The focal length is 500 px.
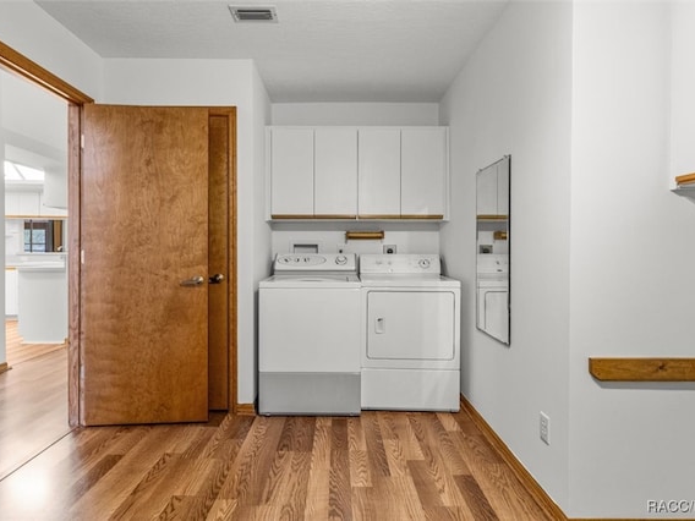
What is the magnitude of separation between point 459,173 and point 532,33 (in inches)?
56.2

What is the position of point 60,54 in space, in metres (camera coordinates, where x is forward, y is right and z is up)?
(2.78, -1.61, 1.15)

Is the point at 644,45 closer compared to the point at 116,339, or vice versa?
the point at 644,45

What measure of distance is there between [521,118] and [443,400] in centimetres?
193

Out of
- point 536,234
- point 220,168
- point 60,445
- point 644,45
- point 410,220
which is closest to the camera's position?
point 644,45

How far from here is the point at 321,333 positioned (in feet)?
10.8

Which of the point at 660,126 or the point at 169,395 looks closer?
the point at 660,126

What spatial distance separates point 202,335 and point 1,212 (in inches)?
107

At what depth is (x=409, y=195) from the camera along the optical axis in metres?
3.93

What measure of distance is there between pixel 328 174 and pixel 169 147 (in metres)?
1.28

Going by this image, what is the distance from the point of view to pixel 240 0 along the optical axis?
251cm

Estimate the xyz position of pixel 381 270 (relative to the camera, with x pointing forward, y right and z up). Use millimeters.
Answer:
(4055, 274, -85)

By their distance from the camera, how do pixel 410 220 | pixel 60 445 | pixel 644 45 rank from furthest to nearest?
pixel 410 220 → pixel 60 445 → pixel 644 45

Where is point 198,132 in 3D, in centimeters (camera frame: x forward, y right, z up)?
(307, -92, 79)

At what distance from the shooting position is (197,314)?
3086 mm

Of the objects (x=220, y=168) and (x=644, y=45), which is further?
(x=220, y=168)

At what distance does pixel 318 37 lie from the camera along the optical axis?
9.67 feet

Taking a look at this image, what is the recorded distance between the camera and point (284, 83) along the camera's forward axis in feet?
12.5

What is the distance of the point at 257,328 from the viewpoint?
3438 millimetres

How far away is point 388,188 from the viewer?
12.9 feet

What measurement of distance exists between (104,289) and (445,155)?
262cm

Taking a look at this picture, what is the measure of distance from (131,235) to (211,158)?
28.6 inches

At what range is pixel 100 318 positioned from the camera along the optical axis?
3.03m
